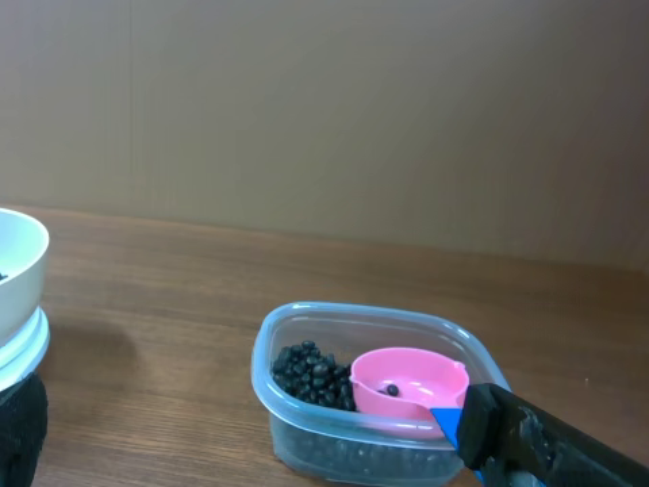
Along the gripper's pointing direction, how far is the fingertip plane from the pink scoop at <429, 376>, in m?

0.175

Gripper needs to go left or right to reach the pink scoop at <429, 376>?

right

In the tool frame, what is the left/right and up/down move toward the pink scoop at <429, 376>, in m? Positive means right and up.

[0.120, -0.147]

